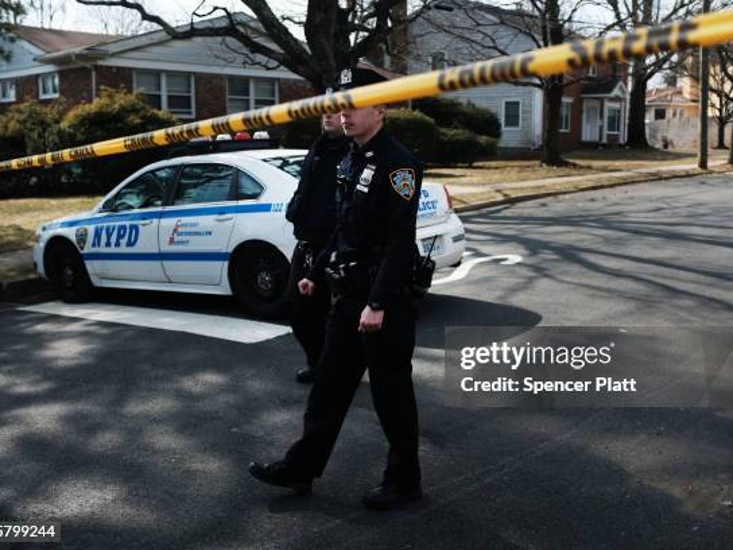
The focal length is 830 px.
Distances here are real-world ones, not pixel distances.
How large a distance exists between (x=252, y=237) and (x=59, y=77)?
26.8 meters

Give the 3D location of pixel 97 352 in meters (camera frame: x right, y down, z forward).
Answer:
(-2.12, 0.61, 6.58)

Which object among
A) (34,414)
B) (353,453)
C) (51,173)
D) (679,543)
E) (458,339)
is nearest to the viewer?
(679,543)

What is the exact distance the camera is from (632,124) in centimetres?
4477

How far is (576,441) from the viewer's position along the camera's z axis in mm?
4346

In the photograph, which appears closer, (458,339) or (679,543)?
(679,543)

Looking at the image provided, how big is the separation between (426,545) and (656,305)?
4.66 m

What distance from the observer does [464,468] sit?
4076mm

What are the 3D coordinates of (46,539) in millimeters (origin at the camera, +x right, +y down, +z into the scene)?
(-1338, 1107, 3487)

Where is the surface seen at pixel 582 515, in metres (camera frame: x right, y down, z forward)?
(0.92, 1.02, 3.52)

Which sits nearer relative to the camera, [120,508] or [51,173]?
[120,508]

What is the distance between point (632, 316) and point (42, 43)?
31006 mm

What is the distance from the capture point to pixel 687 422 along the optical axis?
4581mm

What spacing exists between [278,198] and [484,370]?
2.65 meters

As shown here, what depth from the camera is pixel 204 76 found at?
31921 mm

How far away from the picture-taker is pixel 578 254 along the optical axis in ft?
33.2

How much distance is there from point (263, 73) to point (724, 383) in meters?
30.3

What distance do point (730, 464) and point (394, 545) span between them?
1.78 meters

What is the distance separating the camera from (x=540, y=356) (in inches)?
234

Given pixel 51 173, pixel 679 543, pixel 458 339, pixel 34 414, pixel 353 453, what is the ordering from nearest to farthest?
pixel 679 543 < pixel 353 453 < pixel 34 414 < pixel 458 339 < pixel 51 173

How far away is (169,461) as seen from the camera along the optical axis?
4282 millimetres

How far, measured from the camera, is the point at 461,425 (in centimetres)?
468

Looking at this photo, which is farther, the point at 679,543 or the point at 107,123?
the point at 107,123
